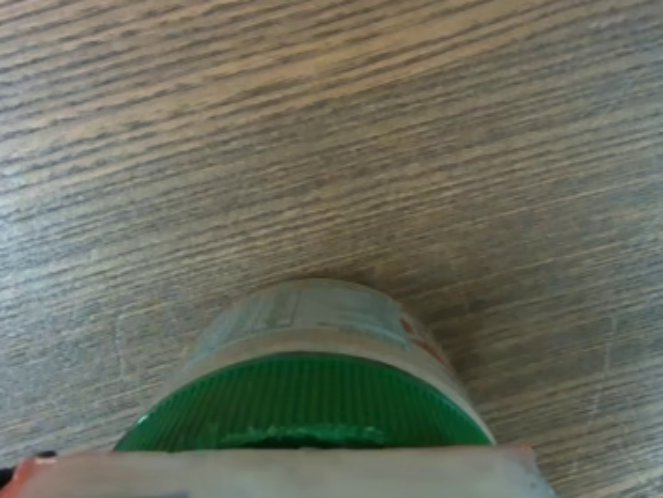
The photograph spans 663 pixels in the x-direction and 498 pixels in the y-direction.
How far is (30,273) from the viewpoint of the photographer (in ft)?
0.50

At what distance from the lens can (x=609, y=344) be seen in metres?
0.15

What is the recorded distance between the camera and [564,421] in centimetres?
15.3

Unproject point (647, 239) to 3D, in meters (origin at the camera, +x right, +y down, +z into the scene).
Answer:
(0.080, -0.002, 0.146)

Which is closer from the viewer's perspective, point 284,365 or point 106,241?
point 284,365

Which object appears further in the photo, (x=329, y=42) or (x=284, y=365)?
(x=329, y=42)

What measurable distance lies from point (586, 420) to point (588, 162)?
0.07 metres

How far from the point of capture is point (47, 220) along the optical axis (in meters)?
0.15

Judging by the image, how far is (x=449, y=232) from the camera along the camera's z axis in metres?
0.15

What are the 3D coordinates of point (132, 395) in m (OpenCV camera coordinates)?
(-0.048, 0.036, 0.155)

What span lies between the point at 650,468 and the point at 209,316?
0.12 meters

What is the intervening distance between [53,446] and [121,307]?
40mm

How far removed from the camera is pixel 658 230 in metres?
0.15

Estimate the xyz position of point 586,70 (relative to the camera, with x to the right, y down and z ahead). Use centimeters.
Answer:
(6.1, -4.3, 14.1)

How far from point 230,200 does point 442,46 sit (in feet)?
0.20

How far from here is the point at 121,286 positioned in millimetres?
151

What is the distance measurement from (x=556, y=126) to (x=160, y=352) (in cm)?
11.1

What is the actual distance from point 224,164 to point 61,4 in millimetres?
49

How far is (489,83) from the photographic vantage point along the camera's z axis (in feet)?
0.47

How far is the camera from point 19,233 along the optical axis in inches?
5.91
